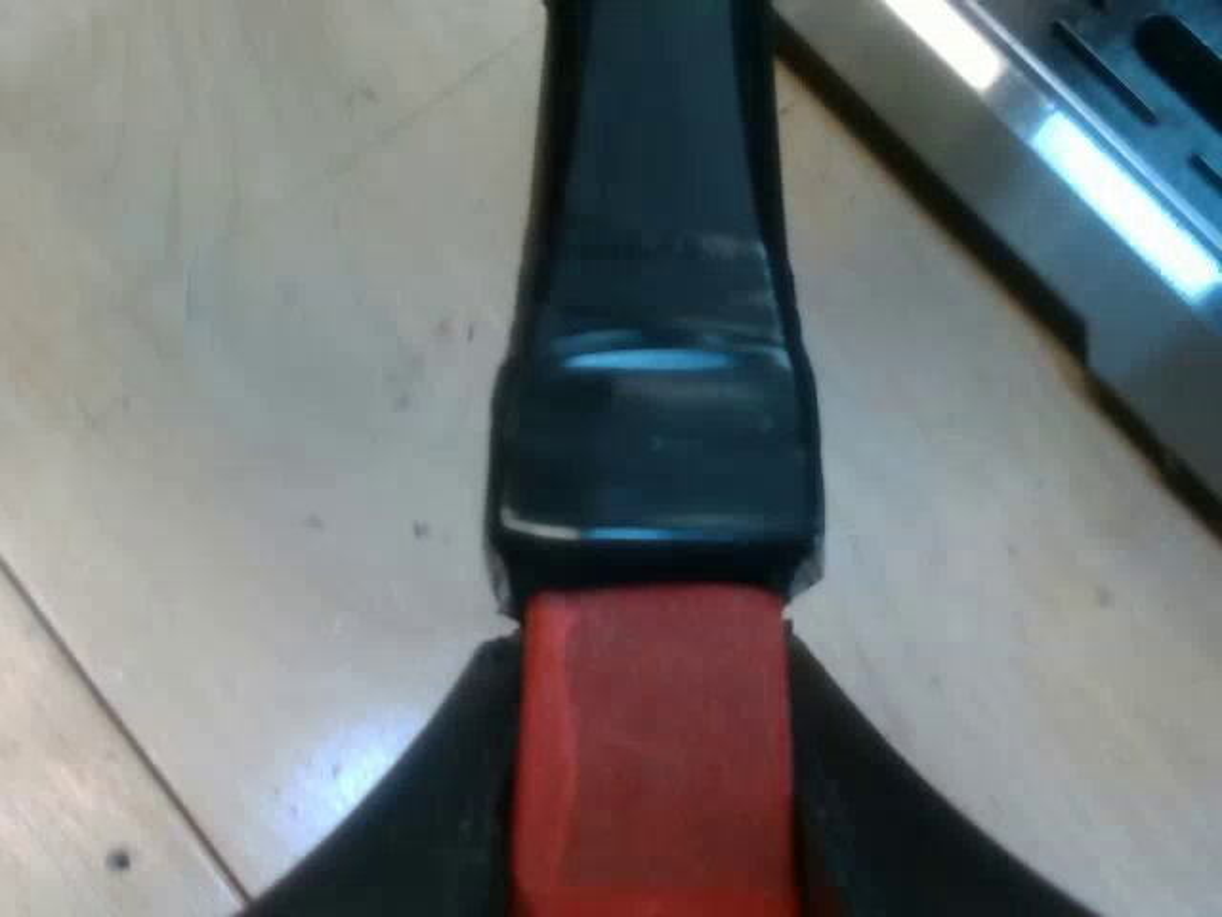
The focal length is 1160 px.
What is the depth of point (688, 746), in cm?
8.5
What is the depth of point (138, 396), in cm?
29.1
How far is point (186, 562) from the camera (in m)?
0.280
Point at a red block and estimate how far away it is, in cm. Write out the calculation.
Location: (655, 763)
Endpoints: (520, 751), (789, 751)
Span in the image = 789 - 520 = 269 px
Physical span ≈ 2.0 cm
Distance from the camera = focal length × physical span / span in the image = 1160 × 2.0 / 269 = 8.6 cm
